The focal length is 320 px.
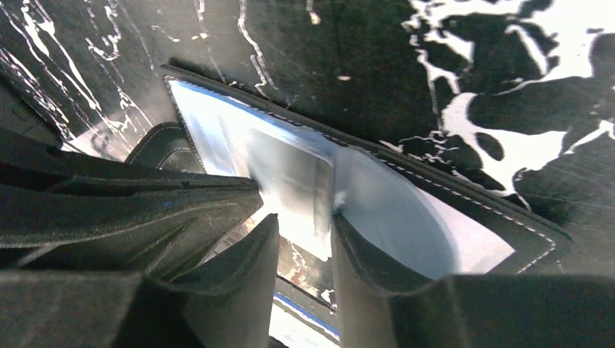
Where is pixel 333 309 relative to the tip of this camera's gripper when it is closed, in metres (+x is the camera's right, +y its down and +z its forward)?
(0.027, 0.110, 0.157)

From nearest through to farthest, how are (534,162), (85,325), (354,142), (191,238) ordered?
1. (85,325)
2. (534,162)
3. (354,142)
4. (191,238)

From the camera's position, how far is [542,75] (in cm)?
6.3

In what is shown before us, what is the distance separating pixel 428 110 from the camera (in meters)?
0.08

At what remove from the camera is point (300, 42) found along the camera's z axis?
0.09 meters

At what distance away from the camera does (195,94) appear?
4.93 inches

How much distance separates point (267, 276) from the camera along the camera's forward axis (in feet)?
0.32

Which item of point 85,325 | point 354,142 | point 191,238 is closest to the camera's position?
point 85,325

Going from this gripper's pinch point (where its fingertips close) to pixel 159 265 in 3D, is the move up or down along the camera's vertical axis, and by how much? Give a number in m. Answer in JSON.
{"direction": "down", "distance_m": 0.018}

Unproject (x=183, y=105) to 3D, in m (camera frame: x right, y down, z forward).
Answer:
(-0.054, -0.031, 0.136)

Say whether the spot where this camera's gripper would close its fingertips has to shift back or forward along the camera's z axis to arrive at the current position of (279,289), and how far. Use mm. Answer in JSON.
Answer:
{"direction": "forward", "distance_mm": 213}

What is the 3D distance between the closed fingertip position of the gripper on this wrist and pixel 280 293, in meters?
0.26

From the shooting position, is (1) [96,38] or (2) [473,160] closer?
(2) [473,160]

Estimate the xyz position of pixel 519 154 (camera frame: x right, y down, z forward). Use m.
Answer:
(0.053, -0.006, 0.078)

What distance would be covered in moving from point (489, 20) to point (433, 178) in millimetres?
46

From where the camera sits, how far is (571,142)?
0.07 metres

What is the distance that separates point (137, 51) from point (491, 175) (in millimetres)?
149

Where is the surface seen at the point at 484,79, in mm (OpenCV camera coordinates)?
(39, -22, 69)

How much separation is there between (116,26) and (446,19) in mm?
135

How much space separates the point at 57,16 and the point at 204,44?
0.10 m

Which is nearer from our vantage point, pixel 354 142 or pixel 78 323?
pixel 78 323

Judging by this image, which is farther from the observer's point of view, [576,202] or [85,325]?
[576,202]

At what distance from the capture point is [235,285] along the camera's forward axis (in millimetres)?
64

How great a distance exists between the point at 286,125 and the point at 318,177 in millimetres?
24

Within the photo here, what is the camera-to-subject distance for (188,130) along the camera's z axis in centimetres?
15.1

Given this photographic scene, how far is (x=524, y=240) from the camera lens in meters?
0.09

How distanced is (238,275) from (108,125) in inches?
9.16
